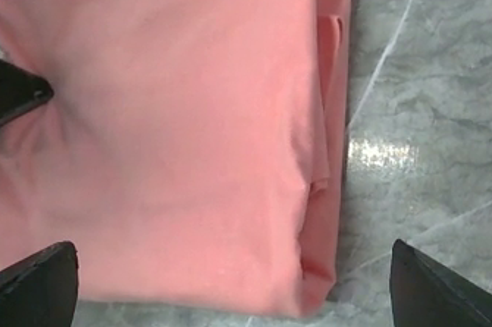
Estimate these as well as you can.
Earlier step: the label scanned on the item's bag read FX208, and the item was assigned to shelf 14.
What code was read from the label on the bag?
The code FX208

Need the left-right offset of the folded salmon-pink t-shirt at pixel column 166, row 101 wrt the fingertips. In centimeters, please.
Left: 4.3 cm

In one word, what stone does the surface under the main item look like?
Marble

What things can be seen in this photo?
A folded pink cloth, a grey marble-patterned surface and black gripper parts are in view.

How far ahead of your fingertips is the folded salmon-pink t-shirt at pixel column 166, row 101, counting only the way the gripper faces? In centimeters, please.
Approx. 16.4 cm

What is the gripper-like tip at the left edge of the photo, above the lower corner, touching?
It is touching the pink fabric.

